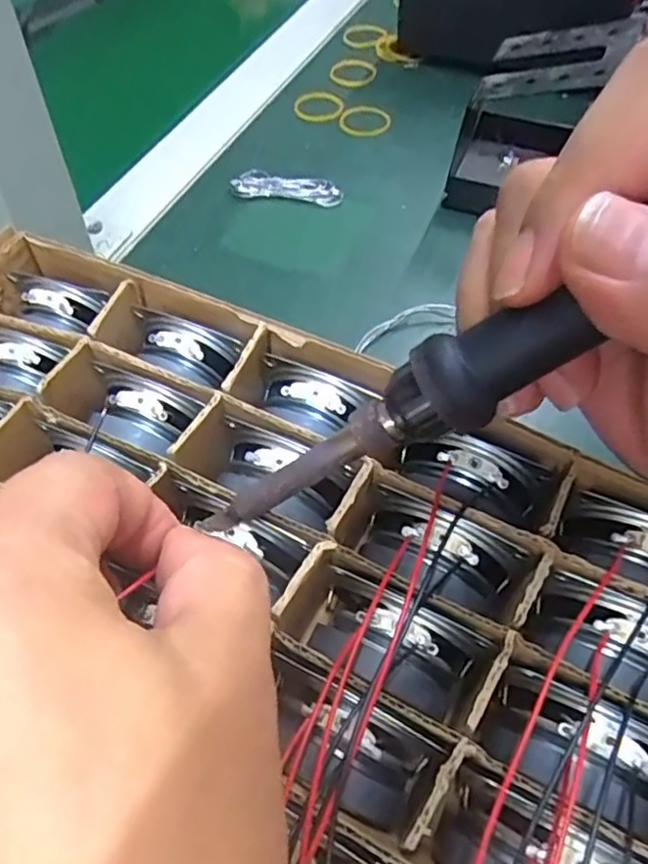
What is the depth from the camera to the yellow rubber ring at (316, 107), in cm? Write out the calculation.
Opposite edges: (293, 107), (344, 107)
Actual span across the view ~ 3.3 cm
Apparent span = 344 - 293 = 51 px
Focal length ~ 630 px
Depth = focal length * actual span / apparent span = 630 * 3.3 / 51 = 40.8 cm
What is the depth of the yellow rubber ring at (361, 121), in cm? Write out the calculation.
Opposite edges: (337, 121), (391, 121)
Actual span across the view ~ 3.4 cm
Apparent span = 391 - 337 = 54 px
Depth = focal length * actual span / apparent span = 630 * 3.4 / 54 = 39.7 cm
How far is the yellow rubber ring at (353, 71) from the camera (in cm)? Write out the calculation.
Opposite edges: (329, 73), (376, 73)
Actual span across the view ~ 3.3 cm
Apparent span = 376 - 329 = 47 px
Depth = focal length * actual span / apparent span = 630 * 3.3 / 47 = 44.2 cm
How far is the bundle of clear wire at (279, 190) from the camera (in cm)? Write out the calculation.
Opposite edges: (229, 183), (343, 195)
Actual span across the view ~ 6.4 cm
Apparent span = sqrt((343 - 229)**2 + (195 - 183)**2) = 115 px
Depth = focal length * actual span / apparent span = 630 * 6.4 / 115 = 35.1 cm
